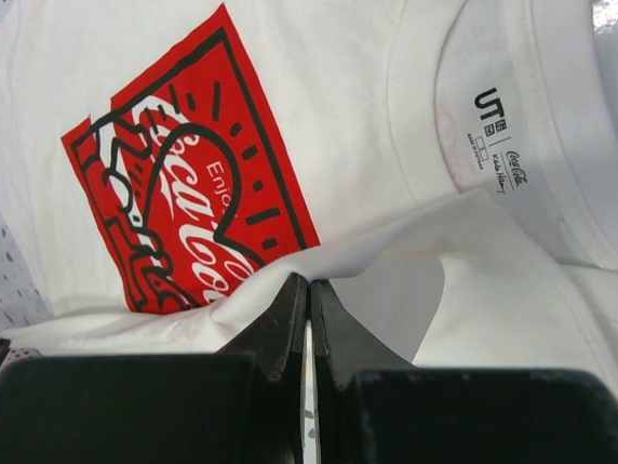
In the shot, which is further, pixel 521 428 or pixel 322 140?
pixel 322 140

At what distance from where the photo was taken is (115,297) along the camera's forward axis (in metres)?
0.451

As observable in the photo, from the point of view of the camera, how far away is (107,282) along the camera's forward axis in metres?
0.451

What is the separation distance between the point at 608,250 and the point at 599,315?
0.109 ft

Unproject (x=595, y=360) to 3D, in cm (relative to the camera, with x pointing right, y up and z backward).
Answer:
(14.0, -6.3, -20.4)

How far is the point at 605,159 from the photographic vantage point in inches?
6.97

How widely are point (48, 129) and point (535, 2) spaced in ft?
1.413

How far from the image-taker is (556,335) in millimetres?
211

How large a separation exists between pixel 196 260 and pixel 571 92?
281 millimetres

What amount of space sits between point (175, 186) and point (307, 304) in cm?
24.7

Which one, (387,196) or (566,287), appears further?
(387,196)

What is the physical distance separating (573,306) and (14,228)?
0.616 meters

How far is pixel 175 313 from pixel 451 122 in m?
0.296

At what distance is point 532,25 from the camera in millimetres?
176

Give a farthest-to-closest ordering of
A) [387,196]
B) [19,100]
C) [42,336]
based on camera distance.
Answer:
1. [42,336]
2. [19,100]
3. [387,196]

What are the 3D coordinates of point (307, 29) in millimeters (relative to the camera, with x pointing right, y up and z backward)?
(-1, 111, -233)

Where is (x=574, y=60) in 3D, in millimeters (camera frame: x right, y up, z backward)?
(109, 71, -172)

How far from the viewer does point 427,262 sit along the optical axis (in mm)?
229

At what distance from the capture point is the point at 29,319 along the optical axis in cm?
62.6

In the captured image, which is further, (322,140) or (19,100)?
(19,100)

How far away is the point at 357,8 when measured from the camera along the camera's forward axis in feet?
0.702

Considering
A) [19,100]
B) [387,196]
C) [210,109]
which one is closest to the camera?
[387,196]

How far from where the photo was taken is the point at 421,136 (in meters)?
0.217
